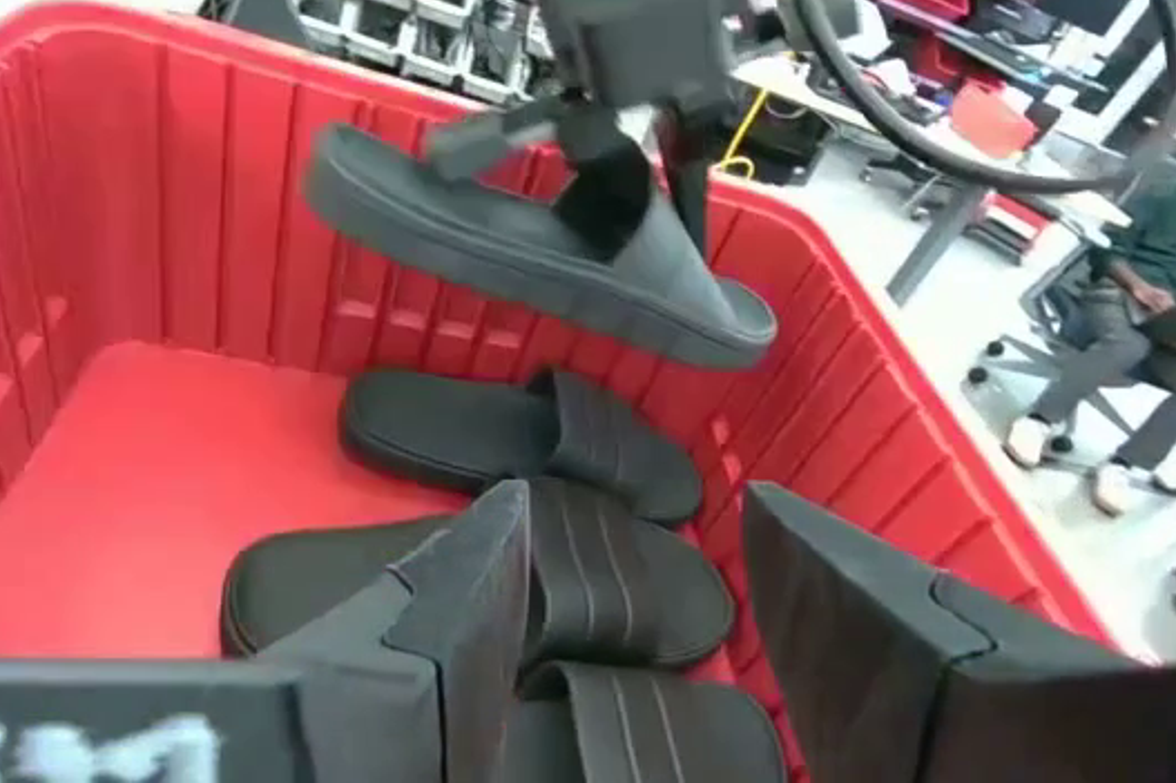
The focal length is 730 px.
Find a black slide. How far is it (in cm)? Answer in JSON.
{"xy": [454, 433], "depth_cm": 44.2}
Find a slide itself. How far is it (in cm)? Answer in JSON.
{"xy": [632, 605], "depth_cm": 36.3}
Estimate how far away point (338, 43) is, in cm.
195.5
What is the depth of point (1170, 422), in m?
2.29
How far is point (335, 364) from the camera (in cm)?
47.3
